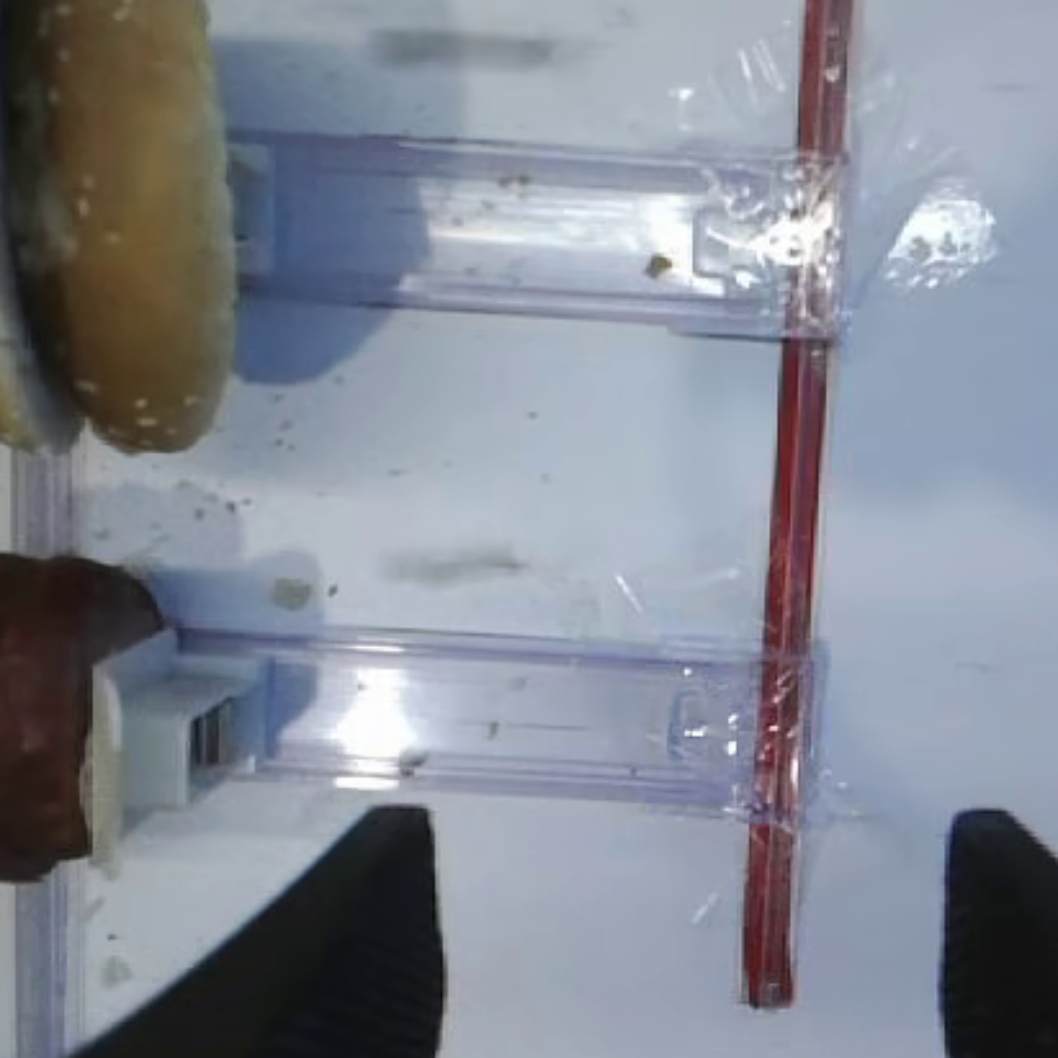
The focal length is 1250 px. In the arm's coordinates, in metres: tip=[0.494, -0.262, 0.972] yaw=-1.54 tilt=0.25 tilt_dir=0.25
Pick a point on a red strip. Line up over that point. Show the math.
Red strip: pixel (794, 495)
Spot straight below the gripper: (728, 609)
Error right in the picture ~ 0.014 m
Error up in the picture ~ 0.026 m
Picture right, in the arm's axes = (cos(yaw), sin(yaw)) = (cos(-1.54), sin(-1.54)) = (0.031, -1.000)
Picture up, in the arm's axes = (-sin(yaw), cos(yaw)) = (1.000, 0.031)
Move = error right * picture right + error up * picture up = 0.014 * (0.031, -1.000) + 0.026 * (1.000, 0.031) = (0.026, -0.013) m
Target = tip + move = (0.494, -0.262) + (0.026, -0.013) = (0.520, -0.275) m
Distance to move = sqrt(0.026**2 + (-0.013)**2) = 0.029 m
Lined up before moving (within 0.02 m)? 0.029 >= 0.02, so no
